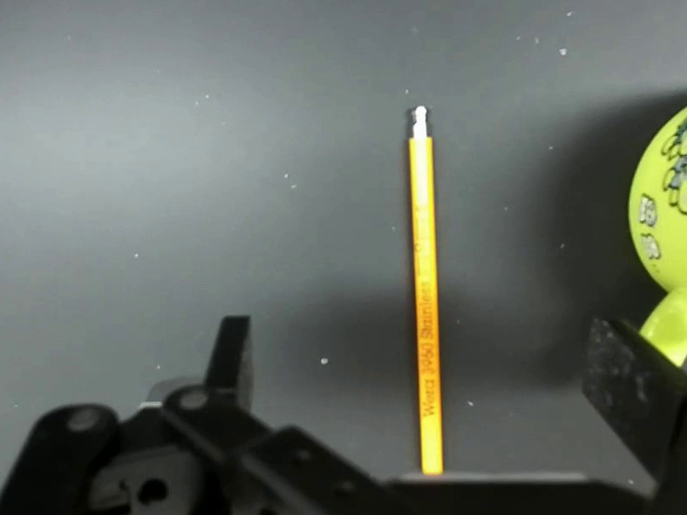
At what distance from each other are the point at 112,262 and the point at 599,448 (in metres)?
0.21

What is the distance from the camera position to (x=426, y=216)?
0.774ft

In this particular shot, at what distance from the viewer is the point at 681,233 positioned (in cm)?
19.6

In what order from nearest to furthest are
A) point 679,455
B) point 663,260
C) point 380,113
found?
1. point 679,455
2. point 663,260
3. point 380,113

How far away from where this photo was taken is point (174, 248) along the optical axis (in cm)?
24.4

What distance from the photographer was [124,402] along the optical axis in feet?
0.84

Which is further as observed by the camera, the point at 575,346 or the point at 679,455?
the point at 575,346

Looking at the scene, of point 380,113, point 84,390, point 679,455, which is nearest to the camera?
point 679,455

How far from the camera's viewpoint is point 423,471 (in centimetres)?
25.1

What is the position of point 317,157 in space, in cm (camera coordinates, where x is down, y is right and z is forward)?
(-3.8, -1.0, 23.7)

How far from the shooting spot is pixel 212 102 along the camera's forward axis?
23.6 centimetres

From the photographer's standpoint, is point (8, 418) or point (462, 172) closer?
point (462, 172)

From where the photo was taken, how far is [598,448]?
250 millimetres

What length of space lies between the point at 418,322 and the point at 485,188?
5.6 cm

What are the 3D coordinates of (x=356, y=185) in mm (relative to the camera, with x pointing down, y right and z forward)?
(-27, 5, 238)

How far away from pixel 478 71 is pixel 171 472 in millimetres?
179

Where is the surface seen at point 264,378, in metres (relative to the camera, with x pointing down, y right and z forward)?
(0.049, -0.032, 0.251)

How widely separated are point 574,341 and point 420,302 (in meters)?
0.06

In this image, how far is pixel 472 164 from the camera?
236 mm

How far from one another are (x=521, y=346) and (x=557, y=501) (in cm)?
15.7

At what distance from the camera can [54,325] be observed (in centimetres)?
25.1

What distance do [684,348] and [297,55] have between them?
16.5cm
